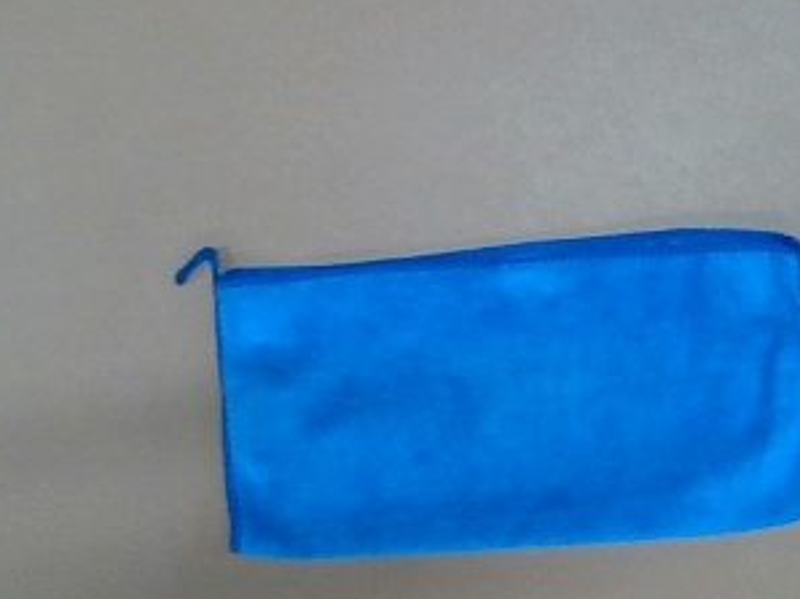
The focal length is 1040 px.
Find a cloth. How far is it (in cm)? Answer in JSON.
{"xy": [570, 390], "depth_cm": 52.0}
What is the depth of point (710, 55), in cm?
49.6
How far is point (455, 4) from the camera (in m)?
0.496
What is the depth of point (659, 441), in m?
0.522
